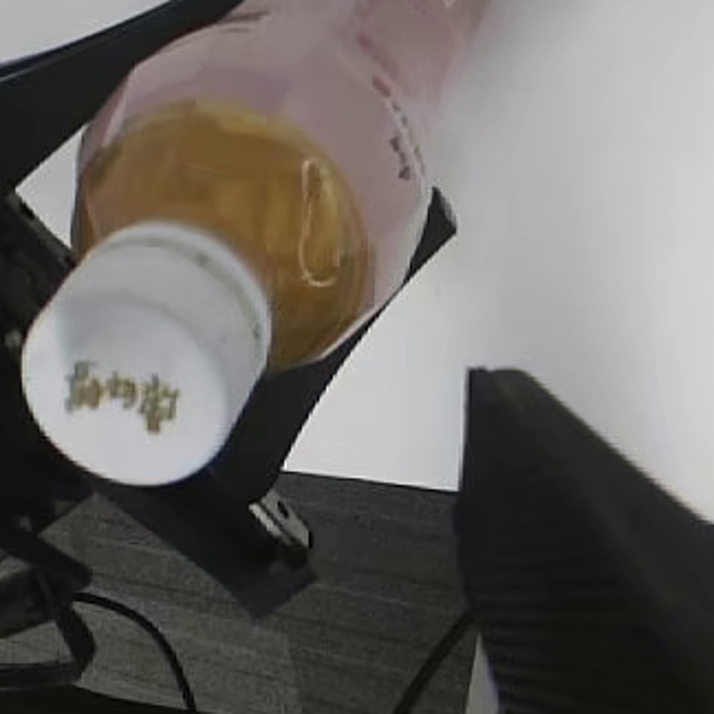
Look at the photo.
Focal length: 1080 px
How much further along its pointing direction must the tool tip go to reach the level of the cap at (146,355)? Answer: Roughly 1.4 centimeters
